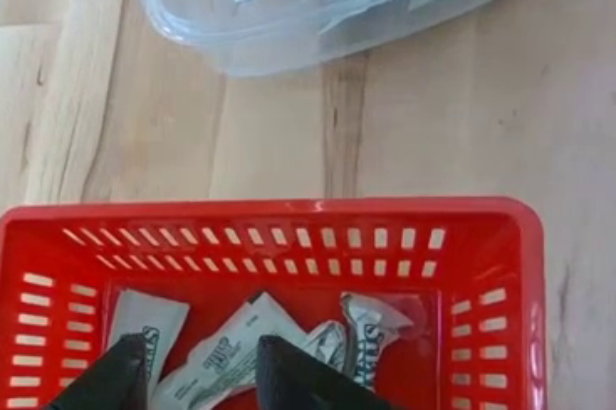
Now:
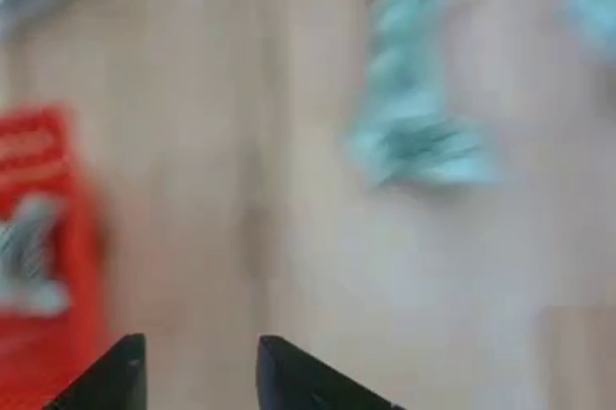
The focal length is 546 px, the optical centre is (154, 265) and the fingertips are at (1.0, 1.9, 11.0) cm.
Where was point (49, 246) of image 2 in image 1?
[380, 368]
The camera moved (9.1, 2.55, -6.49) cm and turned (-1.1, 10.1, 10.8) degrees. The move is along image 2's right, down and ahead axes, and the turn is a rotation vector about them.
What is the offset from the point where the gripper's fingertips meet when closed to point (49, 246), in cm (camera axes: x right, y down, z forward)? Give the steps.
Same point in image 1: (380, 368)
Lens distortion: small
With the camera's turn undone = (380, 368) rotated by (1.1, -10.1, -10.8) degrees = (287, 319)
Shift in x = 287 − 49 = 238 px
Pixels from centre = 287 − 154 = 133 px
Depth = (focal length × move right − pixels from centre × move ahead) ÷ shift = (546 × 9.1 − 133 × (-6.49)) ÷ 238 = (4968.6 − (-863.17)) ÷ 238 = 5831.77 ÷ 238 = 24.5 cm
Right of the camera = (x − centre x) × depth ÷ focal length = (49 − 154) × 24.5 ÷ 546 = -4.7 cm
Down from the camera = (y − centre y) × depth ÷ focal length = (246 − 265) × 24.5 ÷ 546 = -0.9 cm
From the fingertips = (right, down, depth) − fingertips = (-4.7, -0.9, 24.5) − (1.0, 1.9, 11.0) = (-5.7, -2.8, 13.5) cm
Between the fingers? no
